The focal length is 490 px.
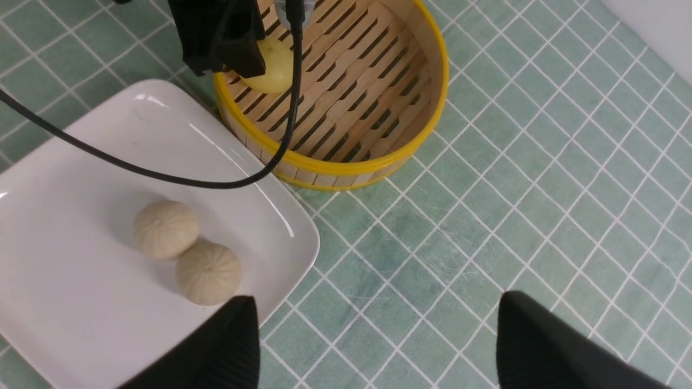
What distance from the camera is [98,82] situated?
0.470 m

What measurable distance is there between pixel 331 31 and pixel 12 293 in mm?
377

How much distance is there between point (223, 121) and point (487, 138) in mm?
285

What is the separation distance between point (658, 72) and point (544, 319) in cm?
66.1

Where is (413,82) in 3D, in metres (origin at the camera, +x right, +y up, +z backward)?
(0.058, 0.124, -0.504)

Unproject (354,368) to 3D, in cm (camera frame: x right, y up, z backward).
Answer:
(-0.1, -15.1, -44.9)

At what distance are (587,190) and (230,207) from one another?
392 millimetres

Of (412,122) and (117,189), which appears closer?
(117,189)

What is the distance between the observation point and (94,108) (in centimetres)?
44.1

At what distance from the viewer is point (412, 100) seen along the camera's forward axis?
1.631ft

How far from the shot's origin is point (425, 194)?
513mm

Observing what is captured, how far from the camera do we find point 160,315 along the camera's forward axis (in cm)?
42.2

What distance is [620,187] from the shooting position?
56.7 cm

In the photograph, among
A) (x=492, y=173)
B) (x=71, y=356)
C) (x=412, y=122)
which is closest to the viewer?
(x=71, y=356)

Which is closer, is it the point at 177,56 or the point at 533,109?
the point at 177,56

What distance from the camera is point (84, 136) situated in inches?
17.42

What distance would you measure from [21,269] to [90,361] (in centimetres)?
9.6

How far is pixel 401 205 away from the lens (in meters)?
0.504

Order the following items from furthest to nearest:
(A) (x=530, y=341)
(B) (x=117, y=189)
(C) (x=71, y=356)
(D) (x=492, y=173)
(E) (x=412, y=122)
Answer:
1. (D) (x=492, y=173)
2. (E) (x=412, y=122)
3. (B) (x=117, y=189)
4. (C) (x=71, y=356)
5. (A) (x=530, y=341)

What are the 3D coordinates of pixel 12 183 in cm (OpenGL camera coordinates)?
(-29.3, 1.7, -41.8)

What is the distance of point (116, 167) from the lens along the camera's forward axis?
17.63 inches

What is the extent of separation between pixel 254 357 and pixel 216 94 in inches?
14.67

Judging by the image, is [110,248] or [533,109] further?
[533,109]
